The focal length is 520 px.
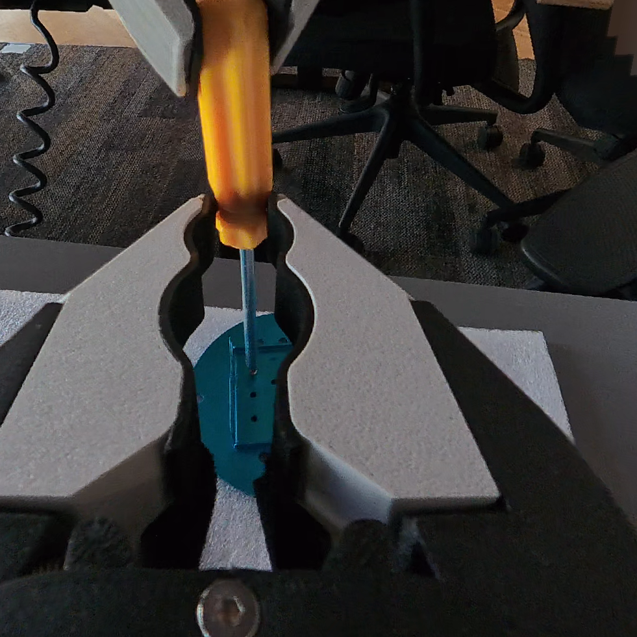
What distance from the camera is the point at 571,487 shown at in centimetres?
7.3

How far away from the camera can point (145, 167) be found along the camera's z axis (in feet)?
4.538

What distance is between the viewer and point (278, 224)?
12.3 centimetres

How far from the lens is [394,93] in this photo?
1.221 metres

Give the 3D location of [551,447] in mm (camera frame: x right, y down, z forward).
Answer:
(30, 16, 78)

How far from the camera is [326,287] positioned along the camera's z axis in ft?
0.327

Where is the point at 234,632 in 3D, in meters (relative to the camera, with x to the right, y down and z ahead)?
(-0.009, 0.031, 0.058)

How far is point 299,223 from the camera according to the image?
0.116 metres

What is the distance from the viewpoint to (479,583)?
0.207 feet

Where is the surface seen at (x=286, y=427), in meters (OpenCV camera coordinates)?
(-0.005, 0.014, 0.076)

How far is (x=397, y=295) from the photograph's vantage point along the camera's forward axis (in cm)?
10.0

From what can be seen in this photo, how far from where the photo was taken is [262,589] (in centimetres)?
5.6
